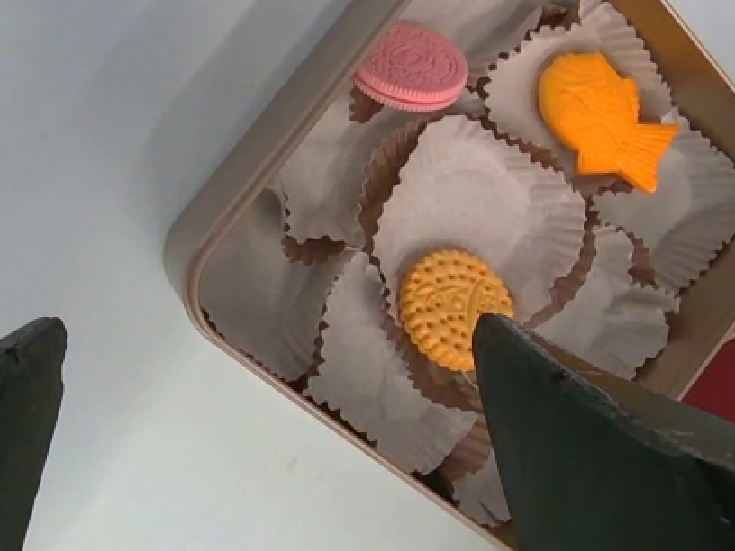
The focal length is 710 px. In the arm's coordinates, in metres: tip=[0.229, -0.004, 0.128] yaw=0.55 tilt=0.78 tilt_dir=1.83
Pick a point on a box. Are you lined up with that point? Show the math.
Box: at (716, 301)
Going straight down, the gripper lands at: (213, 280)
Offset right in the image ≈ 0.207 m
Offset up in the image ≈ -0.024 m
Image right, in the arm's axes = (cos(yaw), sin(yaw)) = (cos(0.55), sin(0.55)) = (0.853, 0.523)
Image up, in the arm's axes = (-sin(yaw), cos(yaw)) = (-0.523, 0.853)
Move = offset right × image right + offset up × image up = 0.207 × (0.853, 0.523) + (-0.024) × (-0.523, 0.853) = (0.189, 0.088) m
Target = tip + move = (0.229, -0.004) + (0.189, 0.088) = (0.418, 0.084) m
Length of the move = √(0.189² + 0.088²) = 0.208 m
Lined up (within 0.02 m)? 0.208 ≥ 0.02, so no
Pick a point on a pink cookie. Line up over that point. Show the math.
Pink cookie: at (417, 71)
Going straight down, the gripper lands at: (213, 280)
Offset right in the image ≈ 0.077 m
Offset up in the image ≈ 0.065 m
Image right, in the arm's axes = (cos(yaw), sin(yaw)) = (cos(0.55), sin(0.55)) = (0.853, 0.523)
Image up, in the arm's axes = (-sin(yaw), cos(yaw)) = (-0.523, 0.853)
Move = offset right × image right + offset up × image up = 0.077 × (0.853, 0.523) + 0.065 × (-0.523, 0.853) = (0.032, 0.096) m
Target = tip + move = (0.229, -0.004) + (0.032, 0.096) = (0.261, 0.092) m
Length of the move = √(0.032² + 0.096²) = 0.101 m
Lined up before the move (within 0.02 m)? 0.101 ≥ 0.02, so no
